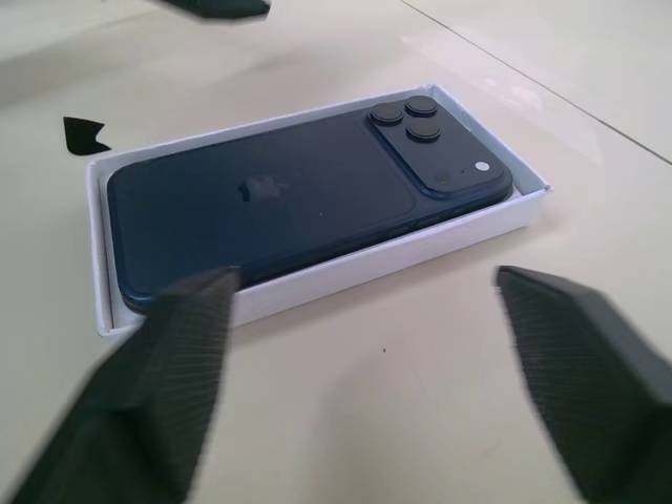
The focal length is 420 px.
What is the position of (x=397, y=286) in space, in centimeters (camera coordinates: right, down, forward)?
(2.8, 1.4, 17.3)

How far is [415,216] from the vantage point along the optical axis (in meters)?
0.171

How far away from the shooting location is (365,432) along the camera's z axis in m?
0.133

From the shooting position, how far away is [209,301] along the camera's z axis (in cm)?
8.1

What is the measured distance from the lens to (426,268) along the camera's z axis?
180 millimetres

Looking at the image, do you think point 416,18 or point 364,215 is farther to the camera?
point 416,18

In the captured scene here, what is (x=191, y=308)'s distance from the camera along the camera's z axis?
0.073 meters

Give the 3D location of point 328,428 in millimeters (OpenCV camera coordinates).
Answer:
(-1, 58, 134)

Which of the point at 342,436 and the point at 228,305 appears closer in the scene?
the point at 228,305

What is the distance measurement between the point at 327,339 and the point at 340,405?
2.6cm

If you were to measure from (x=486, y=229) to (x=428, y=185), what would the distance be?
3.3cm

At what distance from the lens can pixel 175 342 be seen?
65 millimetres

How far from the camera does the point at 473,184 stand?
182 millimetres

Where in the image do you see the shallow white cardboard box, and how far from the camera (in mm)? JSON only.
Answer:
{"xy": [314, 275], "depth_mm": 157}

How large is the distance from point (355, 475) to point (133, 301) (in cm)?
9.4

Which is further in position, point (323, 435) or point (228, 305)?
point (323, 435)

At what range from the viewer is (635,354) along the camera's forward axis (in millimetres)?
62

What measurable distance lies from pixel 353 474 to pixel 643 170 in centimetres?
22.0
